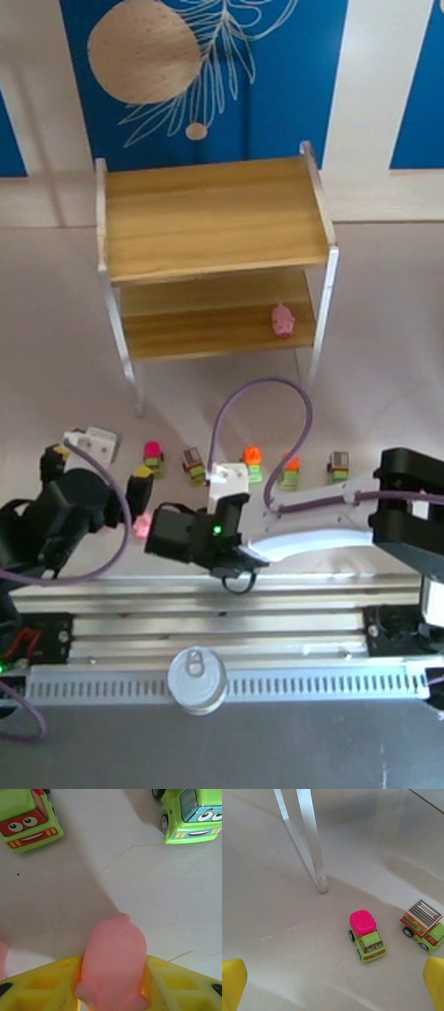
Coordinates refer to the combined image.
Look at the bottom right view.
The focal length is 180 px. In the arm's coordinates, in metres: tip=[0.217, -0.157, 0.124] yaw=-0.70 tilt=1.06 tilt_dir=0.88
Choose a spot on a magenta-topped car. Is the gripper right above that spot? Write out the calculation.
Magenta-topped car: at (366, 934)
Spot straight below the gripper: (338, 996)
Offset right in the picture: about 0.031 m
Offset up in the picture: about 0.055 m
Picture right, in the arm's axes = (cos(yaw), sin(yaw)) = (cos(-0.70), sin(-0.70)) = (0.765, -0.644)
Picture up, in the arm's axes = (-sin(yaw), cos(yaw)) = (0.644, 0.765)
Move = offset right * picture right + offset up * picture up = 0.031 * (0.765, -0.644) + 0.055 * (0.644, 0.765) = (0.059, 0.022) m
Goal = tip + move = (0.217, -0.157) + (0.059, 0.022) = (0.276, -0.135) m
Length of the move = sqrt(0.059^2 + 0.022^2) = 0.063 m
Lined up (within 0.02 m)? 0.063 >= 0.02, so no
